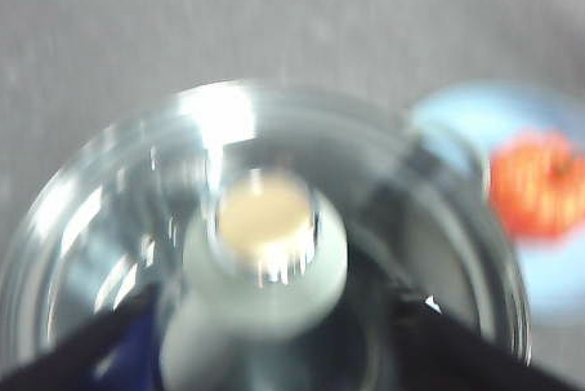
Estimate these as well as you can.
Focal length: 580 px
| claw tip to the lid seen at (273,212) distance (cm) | 9.5 |
